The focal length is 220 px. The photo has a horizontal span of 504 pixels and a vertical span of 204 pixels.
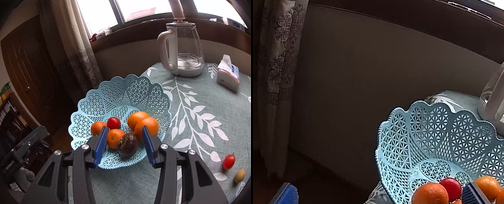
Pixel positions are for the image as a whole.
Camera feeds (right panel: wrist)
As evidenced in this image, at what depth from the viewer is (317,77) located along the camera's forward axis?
35.12 inches

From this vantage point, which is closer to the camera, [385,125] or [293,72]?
[385,125]

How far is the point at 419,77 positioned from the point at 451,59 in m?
0.123

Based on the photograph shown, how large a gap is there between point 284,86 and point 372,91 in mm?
350

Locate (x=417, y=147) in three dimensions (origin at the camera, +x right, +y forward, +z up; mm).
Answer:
(53, 292, -61)

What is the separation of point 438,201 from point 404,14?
61.4 cm

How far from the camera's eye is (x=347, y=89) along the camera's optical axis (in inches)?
33.43

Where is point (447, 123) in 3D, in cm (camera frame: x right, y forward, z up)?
(10.2, 31.4, -3.1)

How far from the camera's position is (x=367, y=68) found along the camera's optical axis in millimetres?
789

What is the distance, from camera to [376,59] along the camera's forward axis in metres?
0.764

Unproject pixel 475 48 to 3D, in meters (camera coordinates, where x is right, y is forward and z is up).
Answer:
(0.295, 0.618, 0.170)

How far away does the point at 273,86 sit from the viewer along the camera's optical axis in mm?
791

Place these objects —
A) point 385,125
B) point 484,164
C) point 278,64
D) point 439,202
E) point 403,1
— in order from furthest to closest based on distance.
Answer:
1. point 278,64
2. point 403,1
3. point 484,164
4. point 385,125
5. point 439,202

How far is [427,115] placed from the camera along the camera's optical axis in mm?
304

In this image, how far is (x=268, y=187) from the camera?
37.20 inches

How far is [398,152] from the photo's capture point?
0.871 feet

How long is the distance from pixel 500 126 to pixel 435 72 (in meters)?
0.311

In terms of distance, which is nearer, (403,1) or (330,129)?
(403,1)

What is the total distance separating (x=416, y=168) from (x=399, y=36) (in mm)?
528

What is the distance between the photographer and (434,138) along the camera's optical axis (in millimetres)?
307

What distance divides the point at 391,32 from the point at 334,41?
0.228m

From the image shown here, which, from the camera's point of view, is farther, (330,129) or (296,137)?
(296,137)

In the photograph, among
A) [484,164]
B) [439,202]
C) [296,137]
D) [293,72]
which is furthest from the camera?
[296,137]
